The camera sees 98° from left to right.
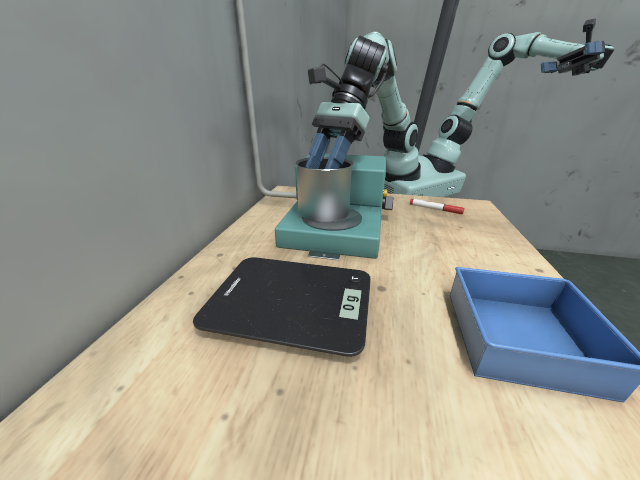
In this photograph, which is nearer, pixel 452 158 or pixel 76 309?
pixel 76 309

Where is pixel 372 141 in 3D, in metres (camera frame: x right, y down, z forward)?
(0.426, -0.799, 2.251)

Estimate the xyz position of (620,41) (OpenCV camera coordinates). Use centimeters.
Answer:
(183.3, -121.1, 169.3)

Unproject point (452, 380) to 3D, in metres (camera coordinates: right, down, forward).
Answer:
(0.143, 0.152, 0.300)

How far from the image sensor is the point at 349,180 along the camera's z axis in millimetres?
539

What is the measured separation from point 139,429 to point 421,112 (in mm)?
1251

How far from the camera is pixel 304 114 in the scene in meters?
1.160

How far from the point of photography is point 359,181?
1.985 feet

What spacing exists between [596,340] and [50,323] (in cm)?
60.4

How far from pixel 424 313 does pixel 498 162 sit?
224.0cm

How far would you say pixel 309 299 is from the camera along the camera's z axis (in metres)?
0.388

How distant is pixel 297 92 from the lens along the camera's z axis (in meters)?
1.039

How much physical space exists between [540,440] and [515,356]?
70 mm

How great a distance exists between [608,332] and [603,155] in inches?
97.94

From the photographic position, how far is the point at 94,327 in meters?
0.346

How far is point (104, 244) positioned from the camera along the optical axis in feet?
1.141

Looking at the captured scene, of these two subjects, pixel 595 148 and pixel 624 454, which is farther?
pixel 595 148

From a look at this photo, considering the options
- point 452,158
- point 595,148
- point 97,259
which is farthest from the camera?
point 595,148

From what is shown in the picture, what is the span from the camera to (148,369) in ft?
1.016

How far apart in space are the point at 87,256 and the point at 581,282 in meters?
2.685

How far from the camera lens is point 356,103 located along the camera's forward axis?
499 mm

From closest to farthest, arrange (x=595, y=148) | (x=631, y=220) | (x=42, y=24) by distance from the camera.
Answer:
(x=42, y=24), (x=595, y=148), (x=631, y=220)
